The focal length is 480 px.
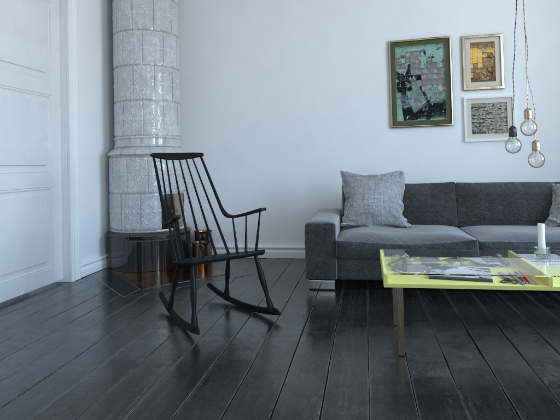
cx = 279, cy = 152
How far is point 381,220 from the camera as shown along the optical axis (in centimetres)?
379

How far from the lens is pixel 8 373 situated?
2152 mm

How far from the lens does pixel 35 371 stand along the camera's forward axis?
2163 mm

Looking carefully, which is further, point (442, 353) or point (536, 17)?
point (536, 17)

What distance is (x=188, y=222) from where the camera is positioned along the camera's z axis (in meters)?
4.82

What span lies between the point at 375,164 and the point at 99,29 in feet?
9.30

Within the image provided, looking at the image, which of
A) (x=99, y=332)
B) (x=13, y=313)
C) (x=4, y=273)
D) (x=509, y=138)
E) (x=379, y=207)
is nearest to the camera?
(x=509, y=138)

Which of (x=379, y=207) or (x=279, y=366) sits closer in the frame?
(x=279, y=366)

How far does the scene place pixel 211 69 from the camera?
15.8 feet

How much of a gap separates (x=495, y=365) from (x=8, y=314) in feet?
9.24

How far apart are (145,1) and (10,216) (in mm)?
2150

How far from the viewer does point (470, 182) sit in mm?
4354

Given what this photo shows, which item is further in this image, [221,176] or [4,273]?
[221,176]

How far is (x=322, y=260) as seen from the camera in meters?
3.42

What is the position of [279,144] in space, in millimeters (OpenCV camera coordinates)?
(-8, -82, 4671)

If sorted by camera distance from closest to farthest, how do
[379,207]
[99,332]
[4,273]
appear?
[99,332], [4,273], [379,207]

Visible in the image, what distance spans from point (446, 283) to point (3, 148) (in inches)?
115

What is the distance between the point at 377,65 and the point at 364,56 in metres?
0.15

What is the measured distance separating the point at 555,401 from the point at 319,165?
299 centimetres

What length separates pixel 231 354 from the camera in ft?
7.59

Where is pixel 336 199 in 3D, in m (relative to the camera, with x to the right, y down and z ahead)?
(0.53, 0.45, 4.56)

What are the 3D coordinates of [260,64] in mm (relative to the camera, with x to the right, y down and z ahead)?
(-190, -860, 4719)

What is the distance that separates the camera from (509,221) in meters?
3.87
